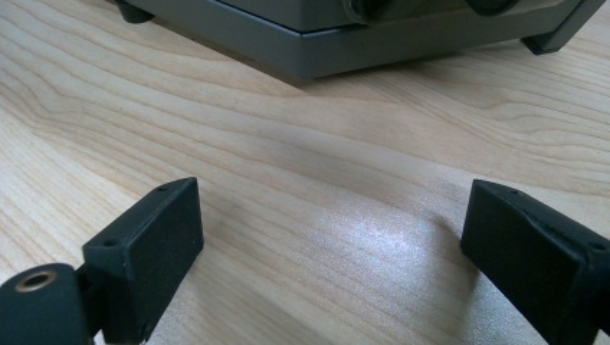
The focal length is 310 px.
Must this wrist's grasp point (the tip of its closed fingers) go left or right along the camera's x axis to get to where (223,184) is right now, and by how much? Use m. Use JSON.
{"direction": "left", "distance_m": 0.031}

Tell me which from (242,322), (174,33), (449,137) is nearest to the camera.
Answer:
(242,322)

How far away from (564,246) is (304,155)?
0.060 m

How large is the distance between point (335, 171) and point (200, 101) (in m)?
0.048

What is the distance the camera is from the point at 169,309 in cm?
6.8

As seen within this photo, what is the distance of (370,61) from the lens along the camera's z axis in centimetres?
9.1

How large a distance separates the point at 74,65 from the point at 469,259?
0.133 m

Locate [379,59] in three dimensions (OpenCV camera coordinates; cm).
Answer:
(2.2, -3.3, 9.1)

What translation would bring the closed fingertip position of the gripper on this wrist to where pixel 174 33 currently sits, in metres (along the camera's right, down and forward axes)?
(-0.056, -0.059, 0.000)

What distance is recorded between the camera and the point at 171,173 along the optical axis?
0.086 meters

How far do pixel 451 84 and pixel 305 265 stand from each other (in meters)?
0.074

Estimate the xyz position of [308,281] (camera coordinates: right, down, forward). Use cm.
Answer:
(0.1, 2.5, 7.2)

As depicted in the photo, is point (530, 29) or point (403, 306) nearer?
point (403, 306)

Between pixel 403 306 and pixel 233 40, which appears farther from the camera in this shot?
pixel 233 40

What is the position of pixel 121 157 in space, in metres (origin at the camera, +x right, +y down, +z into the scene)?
(-0.051, -0.005, 0.088)

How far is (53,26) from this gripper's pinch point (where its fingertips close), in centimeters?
11.9

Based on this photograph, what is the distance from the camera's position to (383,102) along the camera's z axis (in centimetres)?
9.7

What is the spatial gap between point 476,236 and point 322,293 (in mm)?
35

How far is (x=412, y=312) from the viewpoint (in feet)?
0.226

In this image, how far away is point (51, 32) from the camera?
4.45 inches

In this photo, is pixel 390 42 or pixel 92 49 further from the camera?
pixel 92 49

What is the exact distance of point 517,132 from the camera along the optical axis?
0.304 feet

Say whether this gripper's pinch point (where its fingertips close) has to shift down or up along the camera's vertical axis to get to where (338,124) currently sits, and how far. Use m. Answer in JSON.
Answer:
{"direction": "up", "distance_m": 0.023}

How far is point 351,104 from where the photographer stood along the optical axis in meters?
0.097

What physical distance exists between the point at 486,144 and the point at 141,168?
0.099m

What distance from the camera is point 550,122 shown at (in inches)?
3.72

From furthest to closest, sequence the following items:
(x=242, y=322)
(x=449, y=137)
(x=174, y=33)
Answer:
(x=174, y=33)
(x=449, y=137)
(x=242, y=322)
